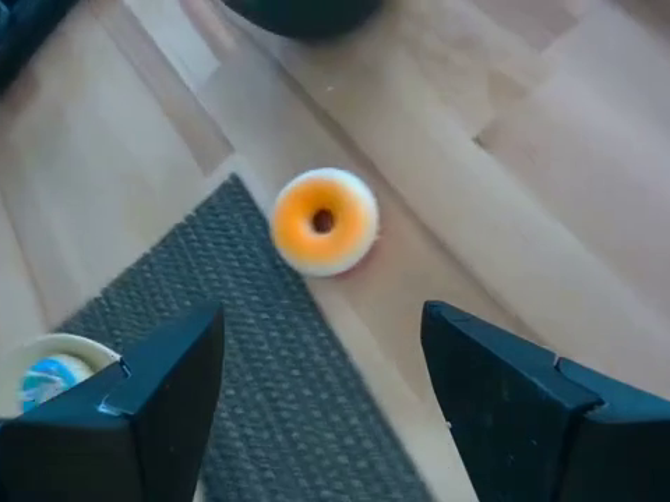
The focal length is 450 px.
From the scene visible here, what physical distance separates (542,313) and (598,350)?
0.073 feet

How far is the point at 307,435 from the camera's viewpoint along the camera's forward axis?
0.205m

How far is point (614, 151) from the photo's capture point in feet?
0.612

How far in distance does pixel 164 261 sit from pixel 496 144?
180 millimetres

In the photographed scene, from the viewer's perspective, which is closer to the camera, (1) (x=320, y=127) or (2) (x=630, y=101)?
(2) (x=630, y=101)

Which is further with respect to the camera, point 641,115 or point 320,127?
point 320,127

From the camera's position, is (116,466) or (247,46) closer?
(116,466)

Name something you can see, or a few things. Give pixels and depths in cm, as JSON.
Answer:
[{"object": "orange donut", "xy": [324, 221], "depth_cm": 20.5}]

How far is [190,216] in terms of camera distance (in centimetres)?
25.0

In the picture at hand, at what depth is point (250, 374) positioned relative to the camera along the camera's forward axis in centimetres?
22.0

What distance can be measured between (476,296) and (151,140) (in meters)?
0.208

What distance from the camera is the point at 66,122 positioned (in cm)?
30.3

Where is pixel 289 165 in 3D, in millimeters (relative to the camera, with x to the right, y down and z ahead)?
(-24, -44, 235)

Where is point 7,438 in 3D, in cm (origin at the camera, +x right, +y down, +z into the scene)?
(-2.5, 1.4, 3.2)

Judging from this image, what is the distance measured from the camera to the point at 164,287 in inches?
9.72

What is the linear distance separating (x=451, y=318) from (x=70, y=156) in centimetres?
29.6

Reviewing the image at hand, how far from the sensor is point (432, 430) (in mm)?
189

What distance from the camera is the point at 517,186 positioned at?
0.196 metres
